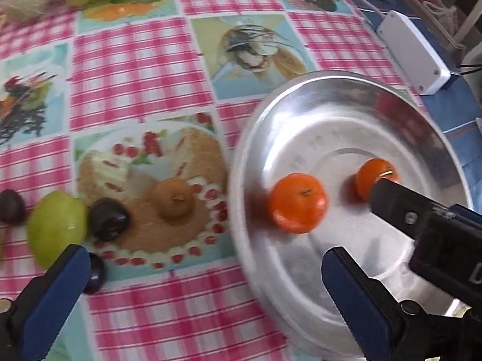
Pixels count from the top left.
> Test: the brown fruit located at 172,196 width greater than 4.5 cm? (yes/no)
no
